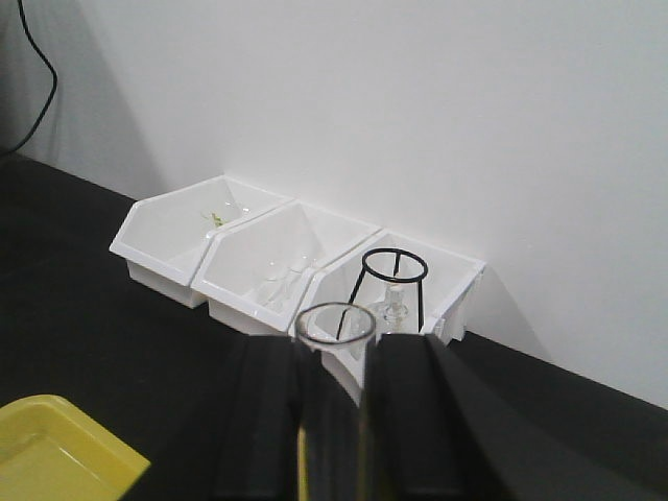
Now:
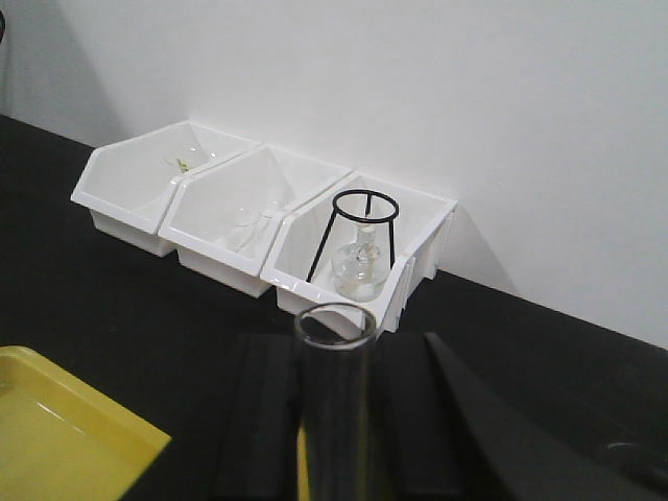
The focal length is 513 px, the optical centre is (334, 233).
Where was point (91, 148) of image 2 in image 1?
[132, 200]
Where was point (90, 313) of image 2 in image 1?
[121, 363]
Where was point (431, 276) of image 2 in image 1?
[459, 337]
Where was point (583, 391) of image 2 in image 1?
[619, 467]
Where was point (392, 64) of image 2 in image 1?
[423, 128]
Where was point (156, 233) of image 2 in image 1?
[188, 285]
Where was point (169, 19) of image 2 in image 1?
[212, 82]
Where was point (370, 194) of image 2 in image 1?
[398, 253]
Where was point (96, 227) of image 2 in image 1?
[131, 277]
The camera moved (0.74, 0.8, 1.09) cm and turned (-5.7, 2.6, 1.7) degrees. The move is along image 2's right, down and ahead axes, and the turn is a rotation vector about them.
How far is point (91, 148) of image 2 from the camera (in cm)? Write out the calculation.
Same point in image 1: (132, 200)
Lens distortion: small
Without the rotation = (132, 200) rotated by (5.7, -2.6, -1.7) degrees = (100, 154)
Disparity in x = 100 - 91 = 9 px, too small to triangulate
Depth by eye ≈ 100.9 cm
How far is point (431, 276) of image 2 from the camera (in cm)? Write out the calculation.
Same point in image 1: (459, 337)
Lens distortion: small
Without the rotation = (459, 337) rotated by (5.7, -2.6, -1.7) degrees = (435, 281)
Disparity in y = 281 - 276 = 5 px, too small to triangulate
Depth by eye ≈ 72.3 cm
